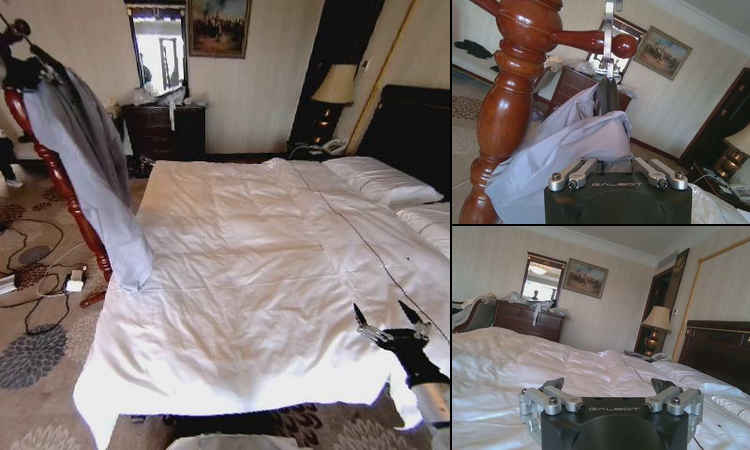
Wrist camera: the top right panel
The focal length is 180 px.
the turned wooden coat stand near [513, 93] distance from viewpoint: 0.28 m
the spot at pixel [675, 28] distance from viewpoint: 3.02 m
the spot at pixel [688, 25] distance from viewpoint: 3.00 m
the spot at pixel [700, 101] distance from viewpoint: 3.40 m
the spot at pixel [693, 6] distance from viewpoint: 2.86 m
